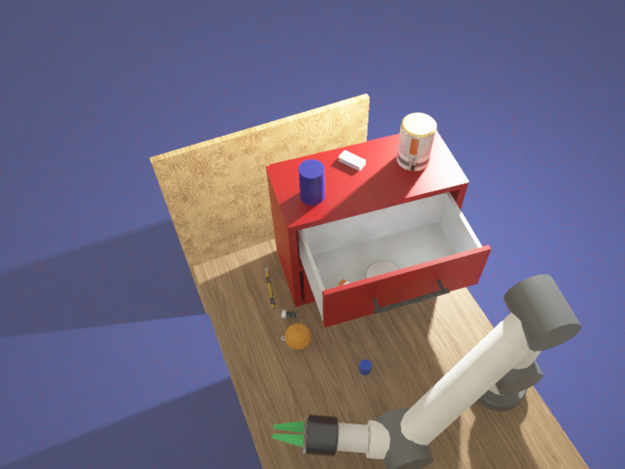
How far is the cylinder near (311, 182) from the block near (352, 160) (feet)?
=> About 0.5 feet.
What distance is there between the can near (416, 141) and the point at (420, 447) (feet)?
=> About 2.0 feet.
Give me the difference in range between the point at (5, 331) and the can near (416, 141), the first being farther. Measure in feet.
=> About 3.3 feet.
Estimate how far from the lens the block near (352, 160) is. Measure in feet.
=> About 4.2 feet.
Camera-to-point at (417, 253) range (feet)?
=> About 4.3 feet.
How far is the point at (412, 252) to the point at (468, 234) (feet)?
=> About 0.5 feet.
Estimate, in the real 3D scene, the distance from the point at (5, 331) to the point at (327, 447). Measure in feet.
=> About 5.4 feet.
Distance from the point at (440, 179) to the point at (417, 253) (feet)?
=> About 0.6 feet.
